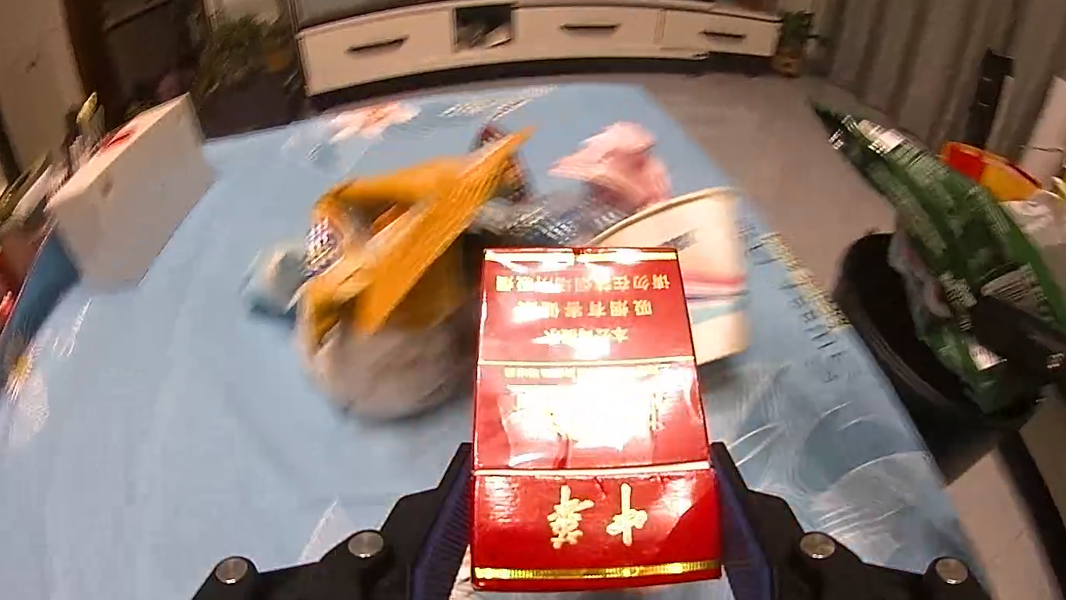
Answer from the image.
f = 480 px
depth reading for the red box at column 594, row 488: 4.1 in
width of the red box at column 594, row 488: 2.2 in
